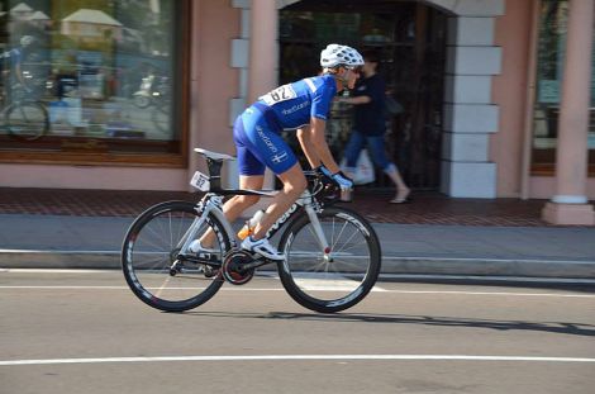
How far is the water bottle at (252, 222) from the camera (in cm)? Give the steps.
Edges: (263, 209), (239, 239)
Physical span ≈ 28.0 cm
Apparent span = √((263 - 239)² + (239 - 209)²) = 38 px
Focal length ≈ 2200 px
Distance from the camera = focal length × physical span / apparent span = 2200 × 28.0 / 38 = 1621.1 cm
